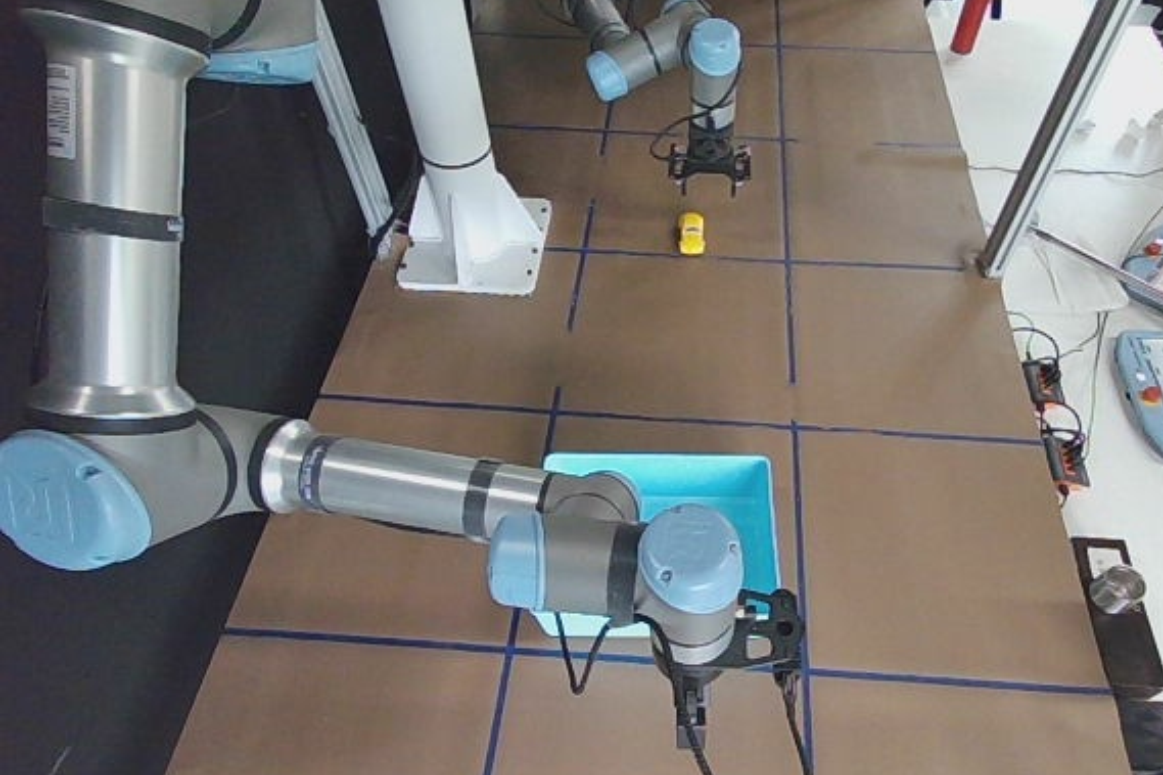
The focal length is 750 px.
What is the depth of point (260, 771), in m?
0.937
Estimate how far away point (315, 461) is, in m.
0.716
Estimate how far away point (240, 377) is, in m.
1.199
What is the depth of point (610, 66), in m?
1.223
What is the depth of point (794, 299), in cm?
140.9
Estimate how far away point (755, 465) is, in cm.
110.0
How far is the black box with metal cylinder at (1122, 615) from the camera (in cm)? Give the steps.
Physical size ≈ 22.6 cm
Opposite edges: (1103, 539), (1142, 691)
Apparent size = √((1142 - 1103)² + (691 - 539)²) = 157 px
Depth = focal length × physical size / apparent size = 750 × 22.6 / 157 = 108.0 cm
